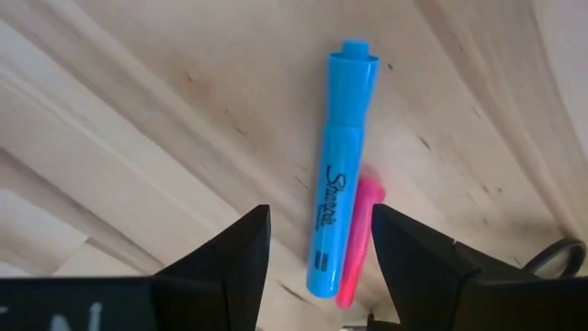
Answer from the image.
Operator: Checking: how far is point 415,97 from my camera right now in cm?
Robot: 11.7
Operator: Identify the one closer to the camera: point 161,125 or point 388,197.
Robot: point 161,125
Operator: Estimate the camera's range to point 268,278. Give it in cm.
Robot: 16.6
